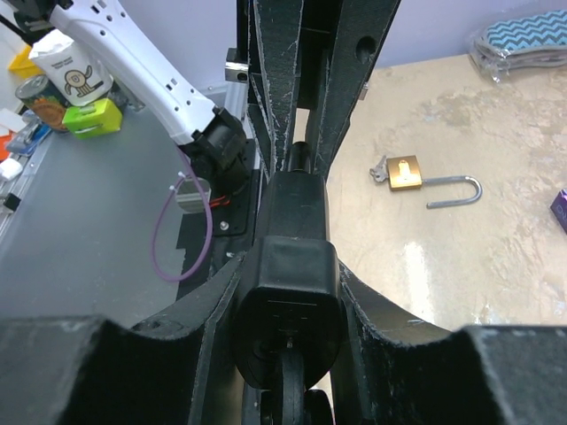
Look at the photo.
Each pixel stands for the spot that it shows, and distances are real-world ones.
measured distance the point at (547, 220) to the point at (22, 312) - 31.4 inches
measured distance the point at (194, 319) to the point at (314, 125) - 3.8 inches
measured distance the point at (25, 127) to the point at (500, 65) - 41.0 inches
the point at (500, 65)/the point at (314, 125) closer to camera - the point at (314, 125)
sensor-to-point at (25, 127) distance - 33.2 inches
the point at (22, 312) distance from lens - 22.0 inches
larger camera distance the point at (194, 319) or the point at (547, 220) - the point at (547, 220)
